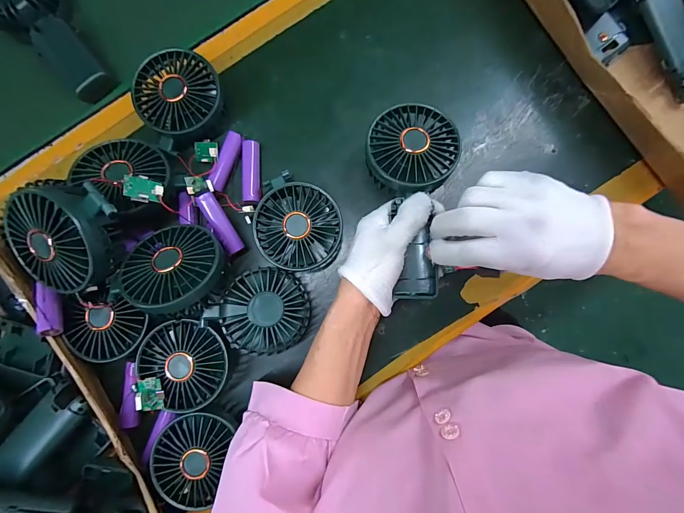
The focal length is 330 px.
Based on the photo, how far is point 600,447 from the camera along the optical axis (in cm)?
20.1

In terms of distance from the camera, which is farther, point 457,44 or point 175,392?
point 457,44

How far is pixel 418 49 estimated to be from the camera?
14.87 inches

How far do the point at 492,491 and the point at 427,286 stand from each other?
6.31 inches

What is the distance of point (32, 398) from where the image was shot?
12.35 inches

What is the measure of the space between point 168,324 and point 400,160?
270 mm

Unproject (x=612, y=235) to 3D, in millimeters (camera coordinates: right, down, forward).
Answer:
(196, -16, 237)

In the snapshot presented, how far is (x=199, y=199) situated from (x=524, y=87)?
14.93 inches

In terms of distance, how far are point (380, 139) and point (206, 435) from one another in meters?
0.325

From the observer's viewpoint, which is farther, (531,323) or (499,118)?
(531,323)

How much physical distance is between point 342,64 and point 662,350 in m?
1.166

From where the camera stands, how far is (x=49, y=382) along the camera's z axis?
315 mm

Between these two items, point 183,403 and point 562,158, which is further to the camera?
point 562,158

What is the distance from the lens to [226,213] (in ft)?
1.142

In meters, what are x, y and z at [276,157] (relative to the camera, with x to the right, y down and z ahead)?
(-0.074, -0.112, 0.370)

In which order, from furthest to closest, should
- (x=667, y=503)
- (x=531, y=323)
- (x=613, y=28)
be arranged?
(x=531, y=323) > (x=613, y=28) > (x=667, y=503)

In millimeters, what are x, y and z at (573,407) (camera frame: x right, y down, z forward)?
(157, 103, 222)

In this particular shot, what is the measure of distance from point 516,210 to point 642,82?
29.5 centimetres

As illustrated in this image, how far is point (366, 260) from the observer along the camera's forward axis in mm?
281

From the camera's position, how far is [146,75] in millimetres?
334

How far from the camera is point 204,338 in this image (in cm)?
31.7

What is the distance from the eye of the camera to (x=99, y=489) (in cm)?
32.7

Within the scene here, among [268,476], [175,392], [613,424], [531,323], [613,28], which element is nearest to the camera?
[613,424]
